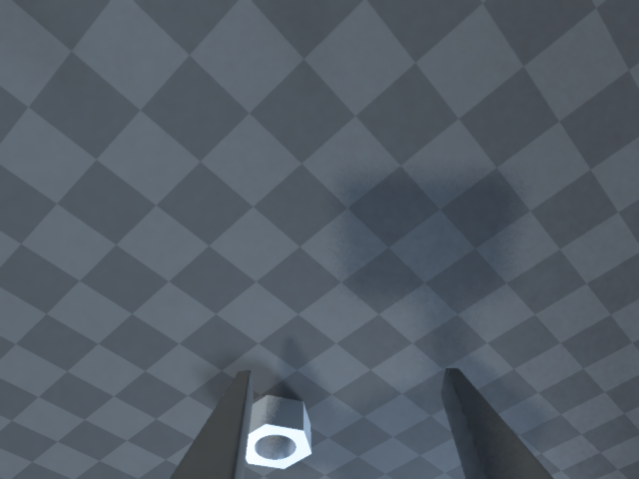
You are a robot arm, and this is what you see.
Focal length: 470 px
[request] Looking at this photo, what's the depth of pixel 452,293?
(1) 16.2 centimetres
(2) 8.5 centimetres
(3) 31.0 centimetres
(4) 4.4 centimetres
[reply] (1) 16.2 centimetres
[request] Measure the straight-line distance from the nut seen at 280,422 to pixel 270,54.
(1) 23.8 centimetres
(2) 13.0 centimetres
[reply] (2) 13.0 centimetres
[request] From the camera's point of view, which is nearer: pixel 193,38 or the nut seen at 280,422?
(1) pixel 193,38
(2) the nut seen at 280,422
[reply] (1) pixel 193,38
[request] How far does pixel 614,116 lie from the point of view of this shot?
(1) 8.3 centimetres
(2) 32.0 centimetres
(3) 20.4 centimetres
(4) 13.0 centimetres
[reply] (4) 13.0 centimetres
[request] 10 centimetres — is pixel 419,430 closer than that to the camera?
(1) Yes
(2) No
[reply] (2) No
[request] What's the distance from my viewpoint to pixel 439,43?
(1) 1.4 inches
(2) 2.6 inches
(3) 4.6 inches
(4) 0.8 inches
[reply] (3) 4.6 inches
